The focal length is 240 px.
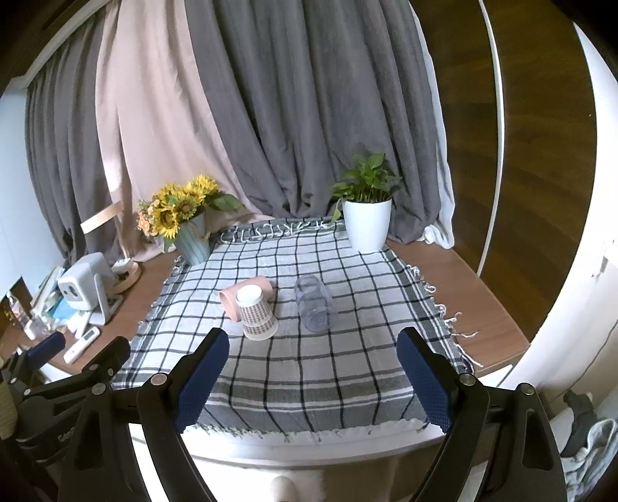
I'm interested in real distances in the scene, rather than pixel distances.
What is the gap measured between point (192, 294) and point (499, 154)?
829mm

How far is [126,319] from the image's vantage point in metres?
0.52

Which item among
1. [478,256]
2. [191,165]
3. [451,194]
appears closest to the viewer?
[478,256]

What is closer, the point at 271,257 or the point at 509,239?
the point at 509,239

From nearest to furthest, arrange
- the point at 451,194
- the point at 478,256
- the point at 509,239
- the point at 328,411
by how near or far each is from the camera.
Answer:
the point at 328,411, the point at 509,239, the point at 478,256, the point at 451,194

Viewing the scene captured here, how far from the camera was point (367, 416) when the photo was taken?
347 millimetres

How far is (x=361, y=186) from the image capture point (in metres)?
0.60

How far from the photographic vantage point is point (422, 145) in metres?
0.53

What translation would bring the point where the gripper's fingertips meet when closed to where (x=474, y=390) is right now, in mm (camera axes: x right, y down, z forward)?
(57, 8, -67)

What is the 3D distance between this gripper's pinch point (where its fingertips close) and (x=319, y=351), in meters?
0.30

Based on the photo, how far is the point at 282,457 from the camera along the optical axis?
0.47m

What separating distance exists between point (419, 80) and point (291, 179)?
0.50 metres

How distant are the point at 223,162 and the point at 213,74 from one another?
318mm

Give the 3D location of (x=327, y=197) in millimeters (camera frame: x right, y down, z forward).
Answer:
(49, -220, 747)

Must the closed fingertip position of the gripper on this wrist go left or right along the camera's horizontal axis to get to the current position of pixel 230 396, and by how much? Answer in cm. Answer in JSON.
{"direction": "left", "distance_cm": 13.7}

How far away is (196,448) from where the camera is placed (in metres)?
0.47

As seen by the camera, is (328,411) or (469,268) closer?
(328,411)

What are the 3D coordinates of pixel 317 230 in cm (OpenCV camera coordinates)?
(1.7, -12.2, 80.8)

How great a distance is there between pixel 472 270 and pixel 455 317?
0.21m

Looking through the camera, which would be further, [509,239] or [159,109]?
[159,109]

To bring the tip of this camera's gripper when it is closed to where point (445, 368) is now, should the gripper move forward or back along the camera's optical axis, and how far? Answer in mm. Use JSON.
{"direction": "back", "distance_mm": 53}

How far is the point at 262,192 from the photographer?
0.79m

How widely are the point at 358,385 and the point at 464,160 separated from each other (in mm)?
599

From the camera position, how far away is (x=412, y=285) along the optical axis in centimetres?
52.3

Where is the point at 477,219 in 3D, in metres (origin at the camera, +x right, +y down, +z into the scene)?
(0.428, -0.122, 0.500)

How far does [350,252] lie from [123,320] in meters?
0.70

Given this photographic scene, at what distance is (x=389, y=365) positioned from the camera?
36.1 cm
